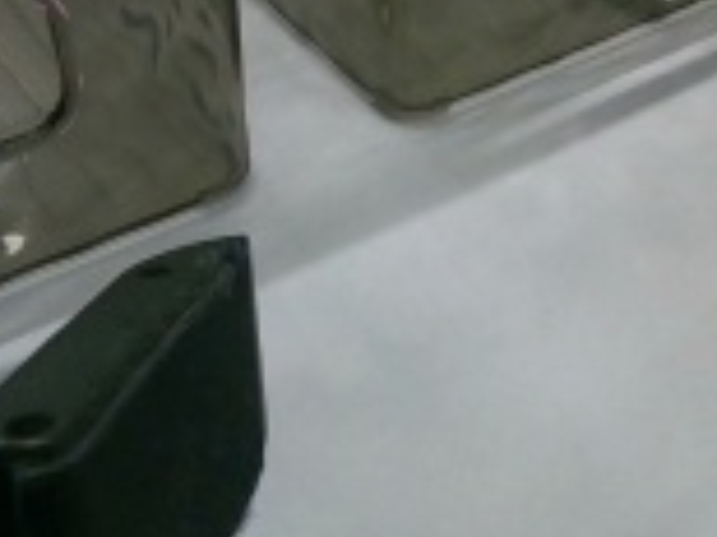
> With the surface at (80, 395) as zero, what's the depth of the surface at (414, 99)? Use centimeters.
15.4
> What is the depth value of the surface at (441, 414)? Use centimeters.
17.8
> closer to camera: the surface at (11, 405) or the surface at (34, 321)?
surface at (11, 405)
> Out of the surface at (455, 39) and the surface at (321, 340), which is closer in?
surface at (321, 340)
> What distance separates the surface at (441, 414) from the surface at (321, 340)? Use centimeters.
2.7
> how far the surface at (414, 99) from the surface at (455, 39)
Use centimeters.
1.7
